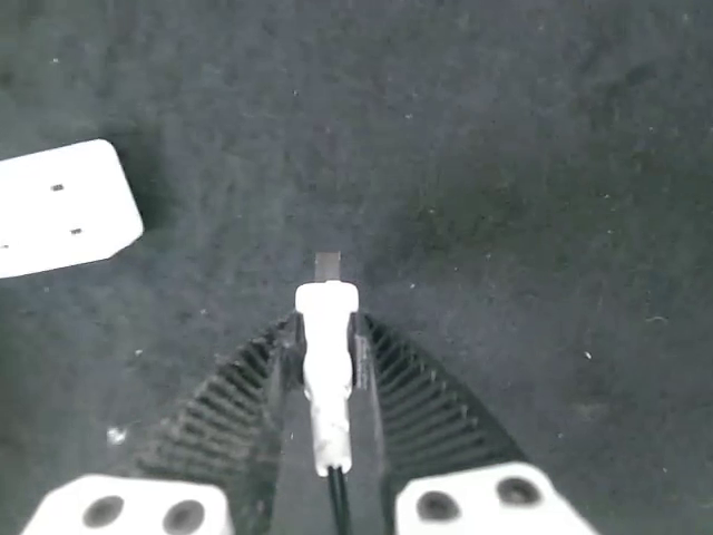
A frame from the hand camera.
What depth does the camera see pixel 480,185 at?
I'd estimate 14.5 cm.
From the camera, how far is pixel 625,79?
Approximately 13.5 cm.
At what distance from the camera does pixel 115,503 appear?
7.6 cm from the camera.
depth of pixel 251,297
Around 15.7 cm.
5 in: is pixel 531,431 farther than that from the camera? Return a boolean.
true
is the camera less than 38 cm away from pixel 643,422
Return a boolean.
true
